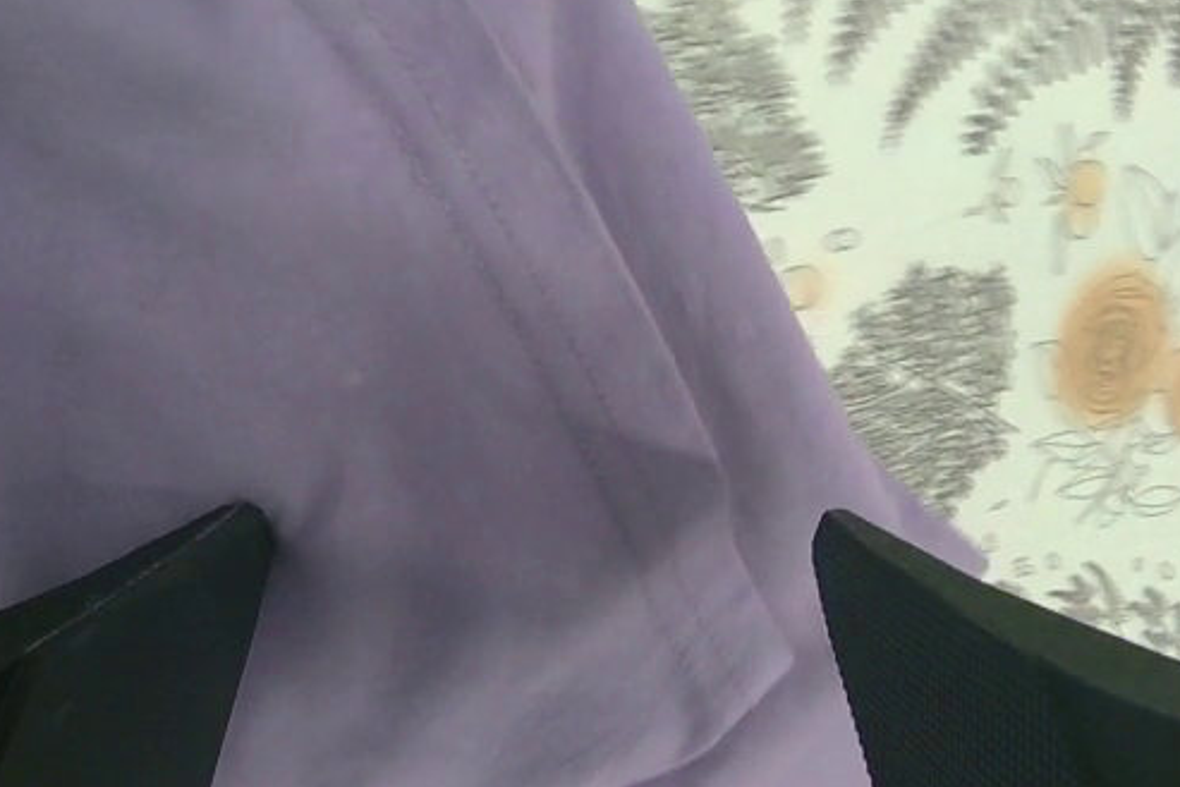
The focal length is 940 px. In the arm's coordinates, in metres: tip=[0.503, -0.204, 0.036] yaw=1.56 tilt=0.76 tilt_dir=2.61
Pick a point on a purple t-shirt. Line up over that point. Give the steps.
Purple t-shirt: at (264, 168)
Where the gripper would land: (509, 511)
Offset right in the picture ≈ -0.037 m
Offset up in the picture ≈ 0.055 m
Picture right, in the arm's axes = (cos(yaw), sin(yaw)) = (cos(1.56), sin(1.56)) = (0.011, 1.000)
Picture up, in the arm's axes = (-sin(yaw), cos(yaw)) = (-1.000, 0.011)
Move = offset right × picture right + offset up × picture up = -0.037 × (0.011, 1.000) + 0.055 × (-1.000, 0.011) = (-0.055, -0.036) m
Goal = tip + move = (0.503, -0.204) + (-0.055, -0.036) = (0.448, -0.240) m
Distance to move = √((-0.055)² + (-0.036)²) = 0.066 m
Lined up already (within 0.02 m)? 0.066 ≥ 0.02, so no
